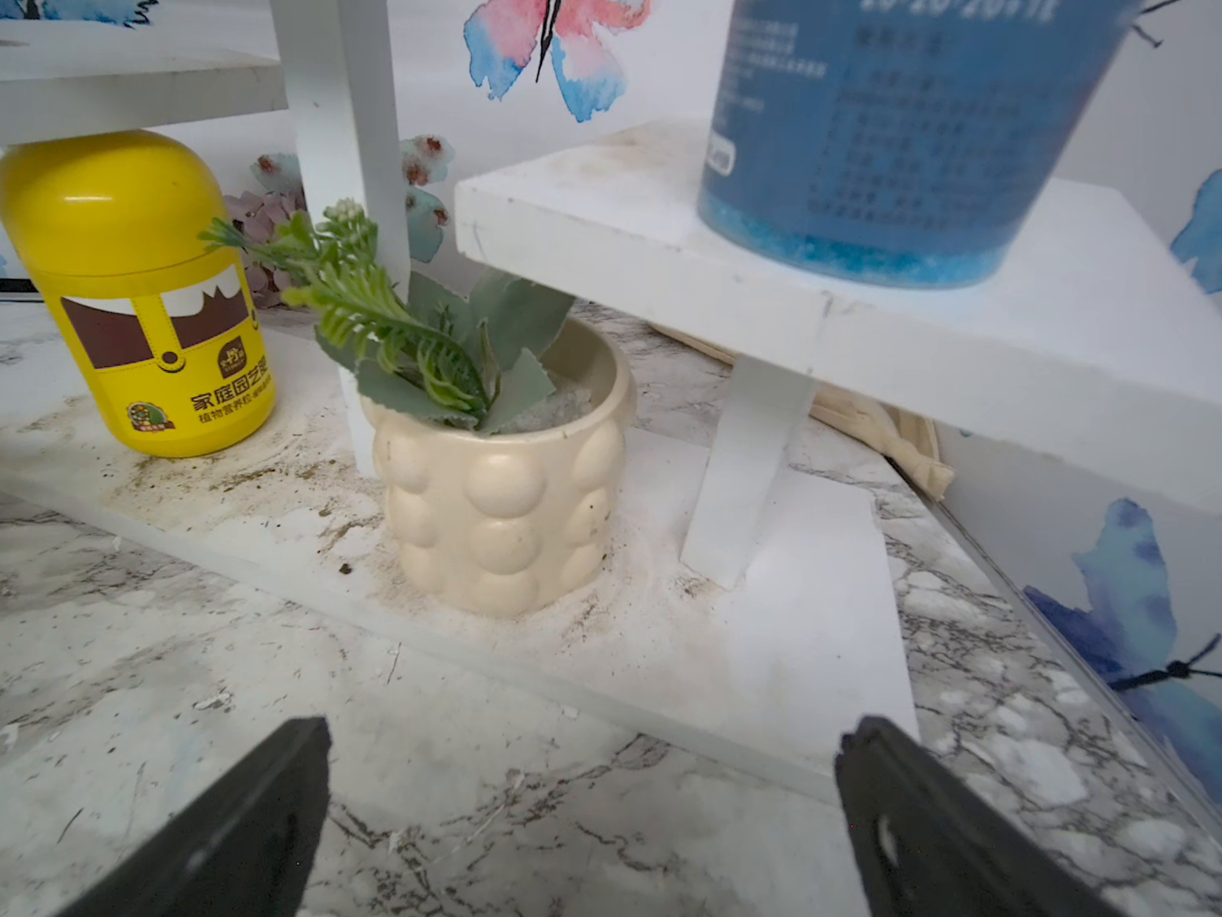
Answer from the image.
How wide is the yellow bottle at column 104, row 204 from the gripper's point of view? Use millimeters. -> 63 millimeters
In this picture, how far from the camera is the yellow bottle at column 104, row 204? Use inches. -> 7 inches
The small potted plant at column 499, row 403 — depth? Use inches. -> 6 inches
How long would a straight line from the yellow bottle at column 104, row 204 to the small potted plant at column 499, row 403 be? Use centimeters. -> 16 centimeters
